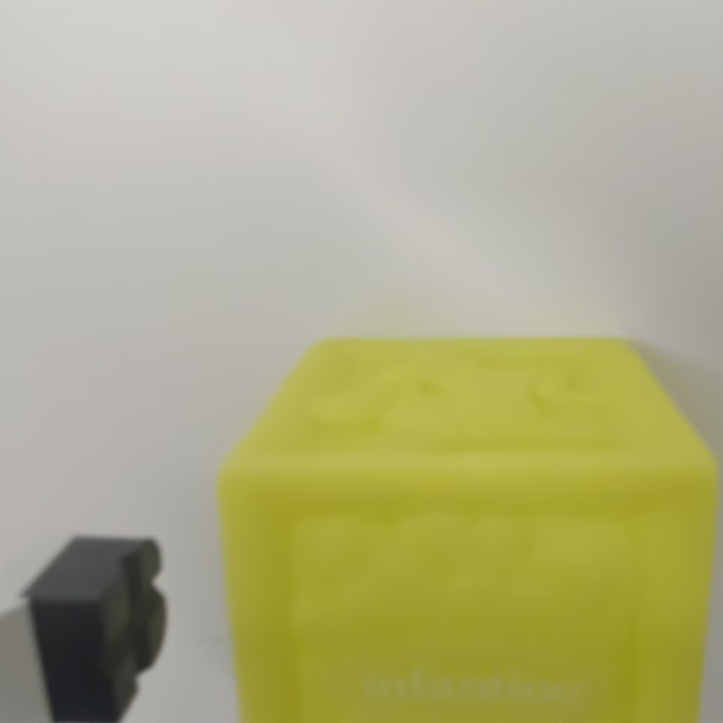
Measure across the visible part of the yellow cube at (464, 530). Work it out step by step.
True size ~ 5.5 cm
Endpoints: (223, 530), (713, 530)
Apparent size = 713 - 223 = 490 px
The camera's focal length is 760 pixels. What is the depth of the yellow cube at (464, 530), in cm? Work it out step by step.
Distance from the camera = focal length * true size / apparent size = 760 * 5.5 / 490 = 8.5 cm
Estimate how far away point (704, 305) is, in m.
0.132
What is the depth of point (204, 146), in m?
0.125
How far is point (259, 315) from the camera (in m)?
0.132
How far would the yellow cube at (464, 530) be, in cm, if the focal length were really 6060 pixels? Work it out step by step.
Distance from the camera = focal length * true size / apparent size = 6060 * 5.5 / 490 = 68.0 cm
